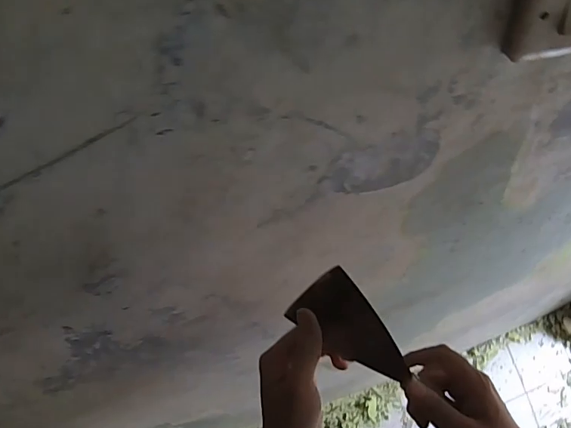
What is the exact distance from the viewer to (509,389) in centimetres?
138.2

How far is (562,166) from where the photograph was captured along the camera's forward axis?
1.365 feet

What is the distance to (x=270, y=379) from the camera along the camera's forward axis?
384mm

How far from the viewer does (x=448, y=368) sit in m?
0.365

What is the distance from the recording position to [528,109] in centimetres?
31.1

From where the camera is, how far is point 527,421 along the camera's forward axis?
1.313 metres

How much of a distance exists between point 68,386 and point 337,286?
1.283 feet

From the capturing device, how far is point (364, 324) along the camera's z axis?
1.220 ft

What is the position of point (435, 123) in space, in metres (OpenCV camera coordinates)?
(0.101, -0.064, 0.300)

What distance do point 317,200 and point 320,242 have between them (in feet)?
0.239

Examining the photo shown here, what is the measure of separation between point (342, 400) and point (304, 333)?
3.851 ft

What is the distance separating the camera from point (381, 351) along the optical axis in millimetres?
379

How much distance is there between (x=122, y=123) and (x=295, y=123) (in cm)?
9.6

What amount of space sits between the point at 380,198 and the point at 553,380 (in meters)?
1.432

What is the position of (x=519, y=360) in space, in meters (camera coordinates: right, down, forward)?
(0.820, 0.483, 1.412)

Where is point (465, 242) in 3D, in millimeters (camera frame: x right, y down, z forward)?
(208, 28, 512)

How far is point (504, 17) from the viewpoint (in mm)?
222
